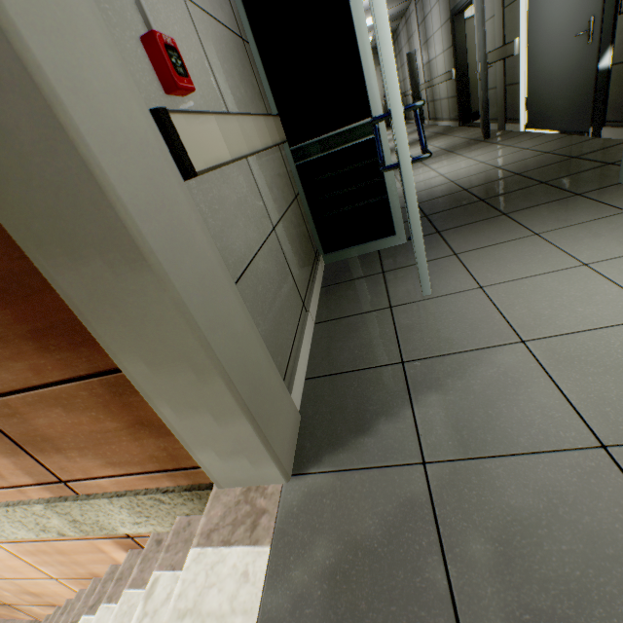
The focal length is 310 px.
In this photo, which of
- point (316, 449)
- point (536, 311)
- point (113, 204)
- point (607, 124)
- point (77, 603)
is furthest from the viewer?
point (607, 124)

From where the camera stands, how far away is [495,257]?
1.96m

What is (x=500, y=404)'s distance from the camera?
1.11 meters

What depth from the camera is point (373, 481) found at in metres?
1.03

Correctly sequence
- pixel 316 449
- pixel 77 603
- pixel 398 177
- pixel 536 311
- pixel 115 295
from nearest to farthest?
pixel 115 295
pixel 316 449
pixel 536 311
pixel 77 603
pixel 398 177

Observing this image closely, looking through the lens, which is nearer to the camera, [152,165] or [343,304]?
[152,165]

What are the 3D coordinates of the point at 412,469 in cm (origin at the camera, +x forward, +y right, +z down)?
(102, 33, 52)

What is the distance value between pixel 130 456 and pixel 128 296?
2.53ft

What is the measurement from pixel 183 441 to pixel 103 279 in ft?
1.98

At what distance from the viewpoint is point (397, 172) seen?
5.25 metres

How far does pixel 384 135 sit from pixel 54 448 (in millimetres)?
2563

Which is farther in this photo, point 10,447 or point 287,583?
point 10,447

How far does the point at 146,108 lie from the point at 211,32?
1013 mm

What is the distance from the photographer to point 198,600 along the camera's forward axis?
0.90m

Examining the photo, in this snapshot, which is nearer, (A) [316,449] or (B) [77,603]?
(A) [316,449]

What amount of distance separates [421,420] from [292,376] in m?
0.59

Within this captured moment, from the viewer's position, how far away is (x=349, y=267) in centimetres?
256

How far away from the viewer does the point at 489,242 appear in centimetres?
215

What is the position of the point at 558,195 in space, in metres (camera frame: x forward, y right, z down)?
(2.44, 1.93, -0.91)

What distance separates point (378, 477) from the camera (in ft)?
3.39

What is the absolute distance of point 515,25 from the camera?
440 centimetres

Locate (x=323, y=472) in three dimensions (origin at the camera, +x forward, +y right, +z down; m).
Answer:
(1.11, 0.04, 0.57)

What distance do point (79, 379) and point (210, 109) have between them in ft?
3.64
